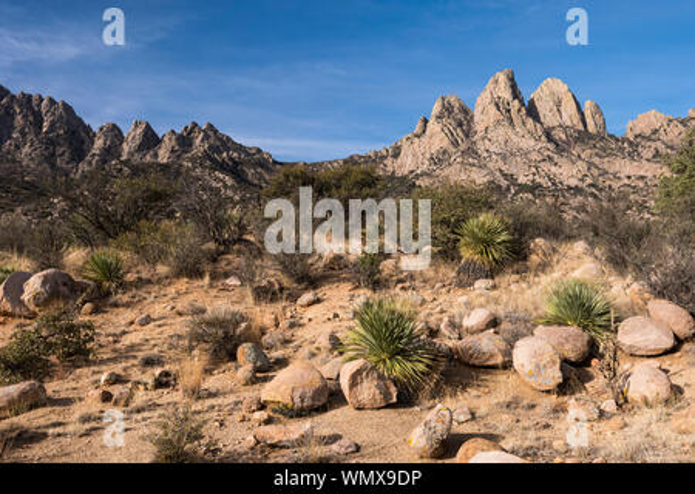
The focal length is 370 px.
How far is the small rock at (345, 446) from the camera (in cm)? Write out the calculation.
Endpoints: (330, 447), (360, 447)
Real span ≈ 33.8 cm
Span in the image = 360 − 330 = 30 px
Depth = focal length × real span ÷ span in the image = 370 × 33.8 ÷ 30 = 416.9 cm
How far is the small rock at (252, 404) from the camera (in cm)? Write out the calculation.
Endpoints: (241, 406), (263, 406)
Real span ≈ 30.8 cm
Span in the image = 263 − 241 = 22 px
Depth = focal length × real span ÷ span in the image = 370 × 30.8 ÷ 22 = 518.0 cm
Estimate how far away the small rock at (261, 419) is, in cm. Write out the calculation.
Endpoints: (250, 418), (272, 418)
Real span ≈ 29.7 cm
Span in the image = 272 − 250 = 22 px
Depth = focal length × real span ÷ span in the image = 370 × 29.7 ÷ 22 = 499.5 cm
